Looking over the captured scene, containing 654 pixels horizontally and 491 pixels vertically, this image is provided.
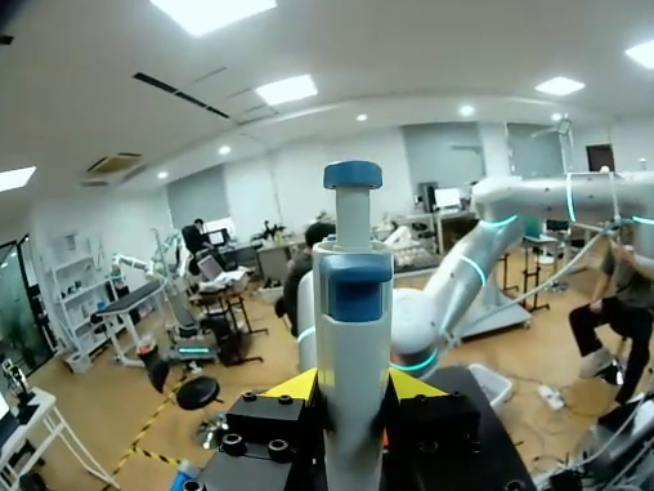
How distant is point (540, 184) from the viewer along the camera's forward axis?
1.401 feet

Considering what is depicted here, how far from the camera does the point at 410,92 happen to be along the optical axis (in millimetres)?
3283

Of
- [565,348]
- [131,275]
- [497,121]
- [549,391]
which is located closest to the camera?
[549,391]

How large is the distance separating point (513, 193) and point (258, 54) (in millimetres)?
2243

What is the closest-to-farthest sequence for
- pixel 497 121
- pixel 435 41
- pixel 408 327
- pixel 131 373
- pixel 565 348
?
pixel 408 327, pixel 565 348, pixel 435 41, pixel 131 373, pixel 497 121

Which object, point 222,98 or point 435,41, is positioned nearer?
point 435,41

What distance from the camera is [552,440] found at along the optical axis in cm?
77.0

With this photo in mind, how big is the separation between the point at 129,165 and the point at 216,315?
2854 mm

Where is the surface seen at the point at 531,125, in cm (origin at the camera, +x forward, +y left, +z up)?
(446.5, -447.4, 285.8)

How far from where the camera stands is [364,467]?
0.275 feet

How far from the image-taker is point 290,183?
5296 millimetres

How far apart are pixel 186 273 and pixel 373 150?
13.116 feet

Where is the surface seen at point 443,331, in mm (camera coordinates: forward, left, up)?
(416, -196, -144)

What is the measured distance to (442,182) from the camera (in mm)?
5108

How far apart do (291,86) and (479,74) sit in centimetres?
226.2

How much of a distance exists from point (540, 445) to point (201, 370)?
277.9 centimetres

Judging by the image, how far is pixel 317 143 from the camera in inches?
200.88

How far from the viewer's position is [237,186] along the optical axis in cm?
541.5

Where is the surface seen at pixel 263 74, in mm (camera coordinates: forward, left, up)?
(2228, 645, 1664)

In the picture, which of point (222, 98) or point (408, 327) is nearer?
point (408, 327)

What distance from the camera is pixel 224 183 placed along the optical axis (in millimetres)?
5417

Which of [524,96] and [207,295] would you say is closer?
[207,295]

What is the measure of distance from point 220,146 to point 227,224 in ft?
6.362
